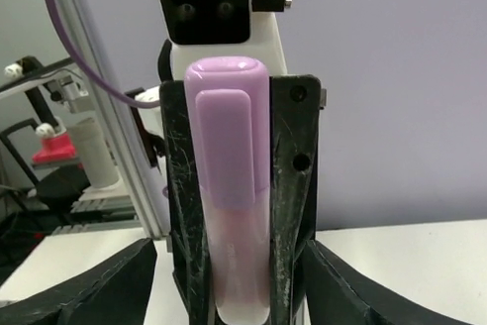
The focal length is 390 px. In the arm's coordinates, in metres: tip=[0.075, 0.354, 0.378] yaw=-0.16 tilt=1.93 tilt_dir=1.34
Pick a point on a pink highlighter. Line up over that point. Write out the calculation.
Pink highlighter: at (228, 89)
Spot straight below the gripper: (227, 248)
Offset right in the image: about 0.013 m
Offset up in the image: about -0.014 m (measured parallel to the ground, though from here the point appears above the landing spot)
Image right, in the arm's axes = (cos(yaw), sin(yaw)) = (cos(-0.16), sin(-0.16)) = (0.987, -0.159)
Image up, in the arm's axes = (-sin(yaw), cos(yaw)) = (0.159, 0.987)
Move = offset right * image right + offset up * image up = 0.013 * (0.987, -0.159) + (-0.014) * (0.159, 0.987) = (0.011, -0.016) m
Goal = tip + move = (0.075, 0.354) + (0.011, -0.016) = (0.086, 0.338) m
Length of the move = sqrt(0.011^2 + (-0.016)^2) = 0.019 m
Lined up to begin with (within 0.02 m)? 0.019 < 0.02, so yes
